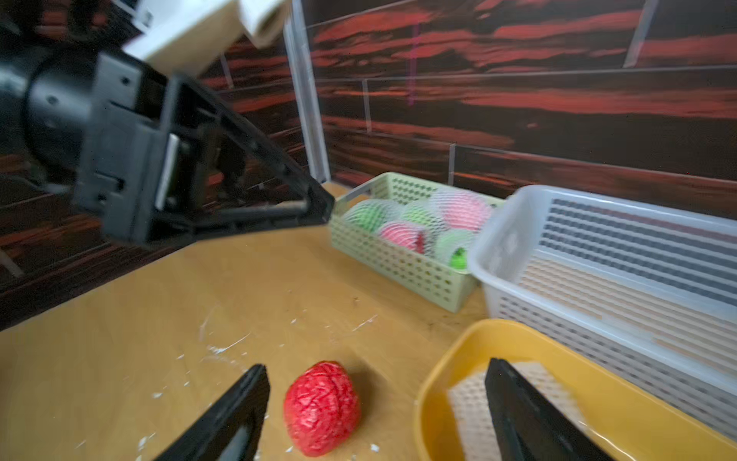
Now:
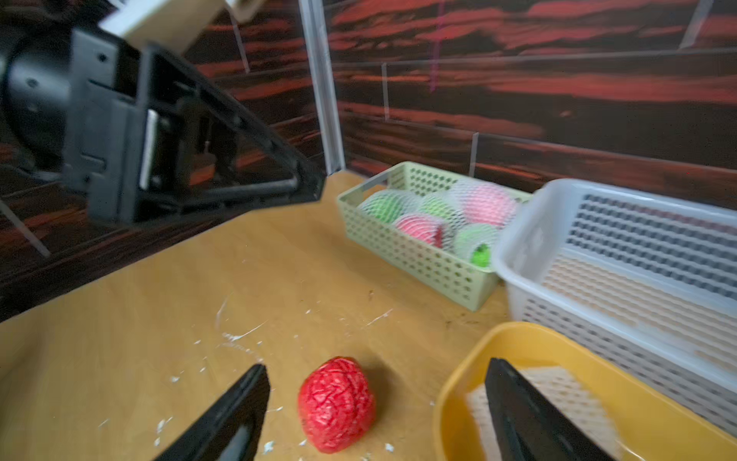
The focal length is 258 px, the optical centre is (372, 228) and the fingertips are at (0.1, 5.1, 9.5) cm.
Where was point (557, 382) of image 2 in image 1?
[531, 376]
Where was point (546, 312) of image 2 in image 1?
[519, 308]
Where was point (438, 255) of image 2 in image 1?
[419, 260]
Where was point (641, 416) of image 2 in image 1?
[606, 402]
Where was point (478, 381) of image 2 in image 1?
[458, 377]
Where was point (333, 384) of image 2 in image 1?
[318, 387]
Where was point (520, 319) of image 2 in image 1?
[495, 317]
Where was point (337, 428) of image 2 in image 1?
[322, 429]
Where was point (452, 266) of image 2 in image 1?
[432, 270]
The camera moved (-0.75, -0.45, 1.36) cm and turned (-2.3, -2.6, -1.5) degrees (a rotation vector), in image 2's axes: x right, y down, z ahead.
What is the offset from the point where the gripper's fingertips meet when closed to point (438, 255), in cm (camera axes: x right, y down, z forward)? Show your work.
Match in image 1: (419, 260)
Lens distortion: small
Without the rotation = (419, 260) rotated by (2.3, 2.6, 1.5) degrees = (430, 251)
Shift in x = 430 - 438 = -8 px, too small to triangulate
Estimated depth ≈ 34.5 cm
Right of the camera ≈ 8.8 cm
Down from the camera ≈ 3.4 cm
From the fingertips = (right, down, depth) - fingertips = (8.8, 3.4, 34.5) - (0.1, 5.1, 9.5) = (8.7, -1.7, 25.0) cm
Between the fingers? no
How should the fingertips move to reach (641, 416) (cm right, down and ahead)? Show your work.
Match in image 1: (606, 402)
Lens distortion: small
Without the rotation = (606, 402) rotated by (2.3, 2.6, 1.5) degrees = (617, 401)
Shift in x = 617 - 641 = -24 px
Pixels from centre = 617 - 372 = 245 px
Depth = (focal length × move right - pixels from centre × move ahead) / shift = (258 × (-0.75) - 245 × 1.36) / (-24) = (-193.5 - 333.2) / (-24) = -526.7 / (-24) = 21.9 cm
Right of the camera ≈ 22.9 cm
Down from the camera ≈ 14.9 cm
From the fingertips = (right, down, depth) - fingertips = (22.9, 14.9, 21.9) - (0.1, 5.1, 9.5) = (22.8, 9.8, 12.4) cm
Between the fingers? no
